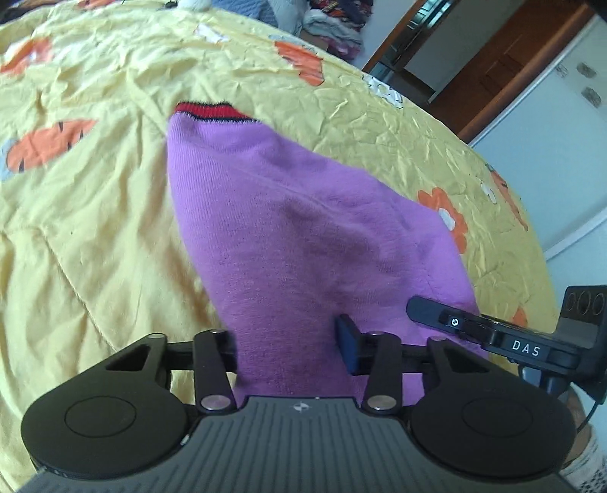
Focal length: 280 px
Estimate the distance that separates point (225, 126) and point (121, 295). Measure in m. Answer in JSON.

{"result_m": 0.145}

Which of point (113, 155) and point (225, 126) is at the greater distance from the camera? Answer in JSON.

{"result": "point (225, 126)"}

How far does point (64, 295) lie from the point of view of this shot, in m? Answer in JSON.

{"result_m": 0.115}

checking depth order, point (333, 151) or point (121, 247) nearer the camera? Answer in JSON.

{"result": "point (121, 247)"}

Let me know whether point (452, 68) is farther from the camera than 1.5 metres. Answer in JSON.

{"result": true}

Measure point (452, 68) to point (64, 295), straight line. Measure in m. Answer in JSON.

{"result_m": 4.155}

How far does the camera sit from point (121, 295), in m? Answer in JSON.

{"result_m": 0.132}

